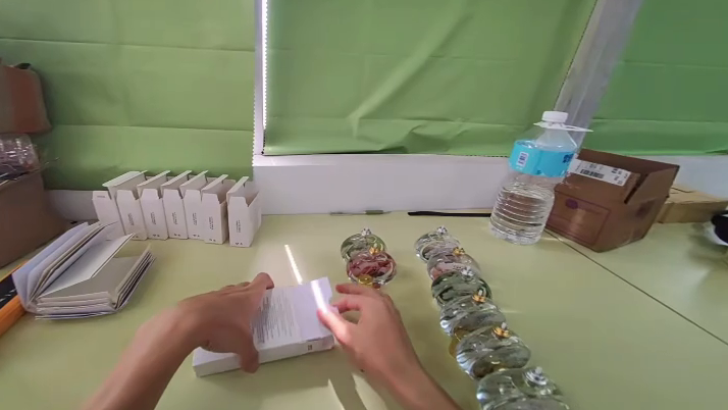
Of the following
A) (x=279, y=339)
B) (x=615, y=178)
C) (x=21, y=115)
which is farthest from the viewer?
(x=615, y=178)

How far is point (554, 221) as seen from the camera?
0.712 metres

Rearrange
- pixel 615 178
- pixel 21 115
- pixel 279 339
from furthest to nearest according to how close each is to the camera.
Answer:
pixel 615 178
pixel 21 115
pixel 279 339

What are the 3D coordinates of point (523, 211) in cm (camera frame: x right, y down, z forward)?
(28.4, 0.6, 64.2)

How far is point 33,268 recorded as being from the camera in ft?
1.214

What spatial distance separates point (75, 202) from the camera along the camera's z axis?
581 mm

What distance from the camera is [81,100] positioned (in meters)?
0.475

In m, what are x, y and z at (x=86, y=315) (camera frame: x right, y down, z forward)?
(-0.348, 0.179, 0.416)

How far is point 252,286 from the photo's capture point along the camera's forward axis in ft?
1.230

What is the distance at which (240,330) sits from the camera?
1.050 ft

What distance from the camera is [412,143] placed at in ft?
2.440

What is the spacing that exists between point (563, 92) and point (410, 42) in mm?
387

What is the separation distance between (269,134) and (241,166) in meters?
0.137

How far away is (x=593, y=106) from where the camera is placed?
0.752 meters

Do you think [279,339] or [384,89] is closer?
[279,339]

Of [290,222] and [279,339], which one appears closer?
[279,339]

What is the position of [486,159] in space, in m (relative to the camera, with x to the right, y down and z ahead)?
(0.270, -0.137, 0.738)

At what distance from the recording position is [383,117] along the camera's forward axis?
0.690 metres

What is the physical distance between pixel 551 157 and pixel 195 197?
0.589 meters

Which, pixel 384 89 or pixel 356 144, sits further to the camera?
pixel 356 144

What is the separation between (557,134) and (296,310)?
20.12 inches

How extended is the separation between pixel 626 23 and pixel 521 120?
1.002 feet

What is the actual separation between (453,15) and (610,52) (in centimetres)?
34.5
